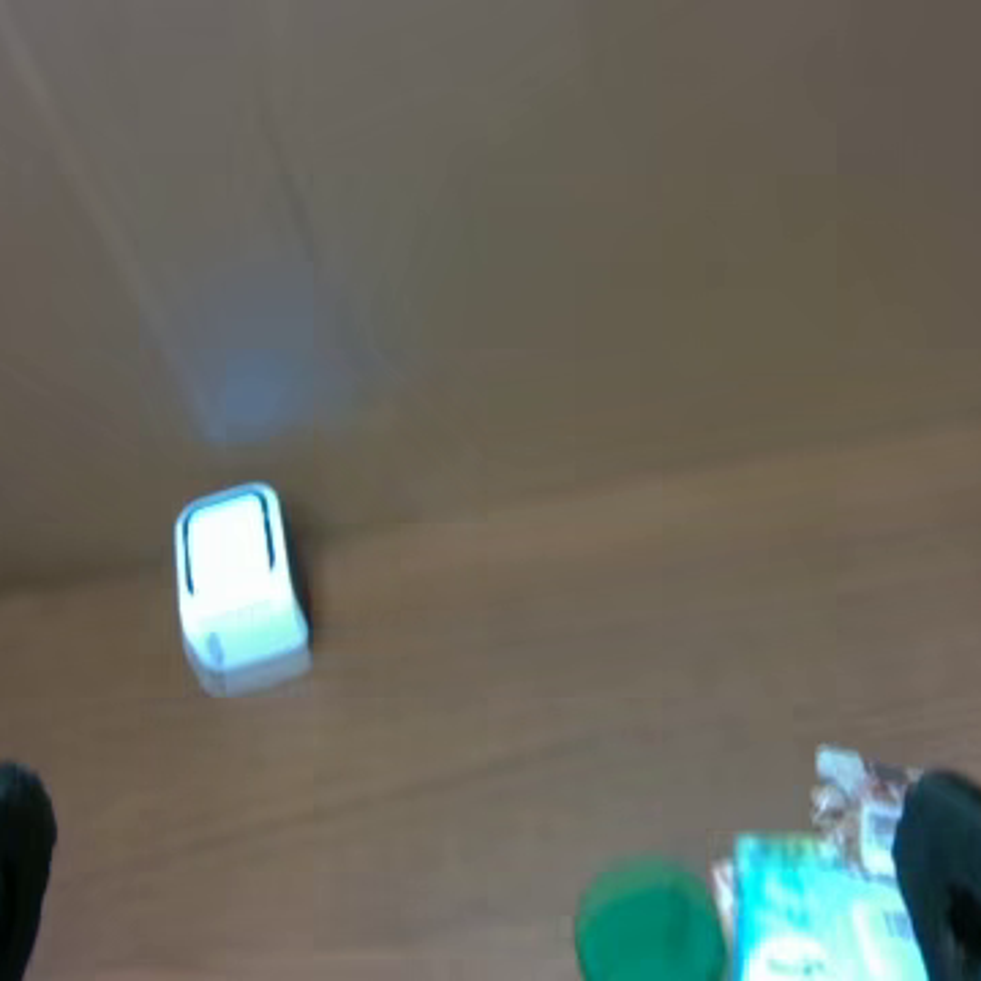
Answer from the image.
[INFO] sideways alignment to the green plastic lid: right: 7 cm
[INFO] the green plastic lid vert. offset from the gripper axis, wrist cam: down: 27 cm
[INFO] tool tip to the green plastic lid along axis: 20 cm
